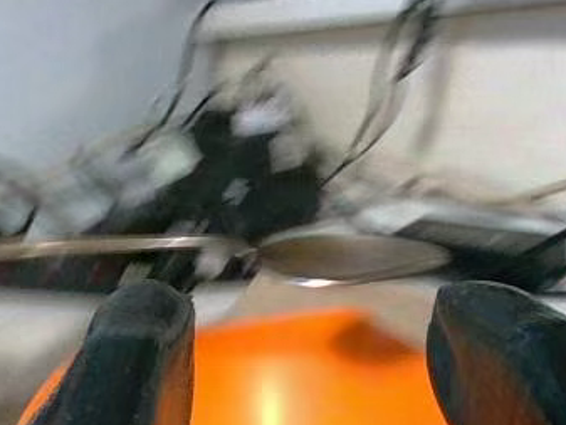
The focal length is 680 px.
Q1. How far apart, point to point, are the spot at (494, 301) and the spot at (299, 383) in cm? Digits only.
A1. 26.4

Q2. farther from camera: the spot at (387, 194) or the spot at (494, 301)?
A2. spot at (387, 194)

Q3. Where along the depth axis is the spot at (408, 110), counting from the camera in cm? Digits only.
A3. 66.8

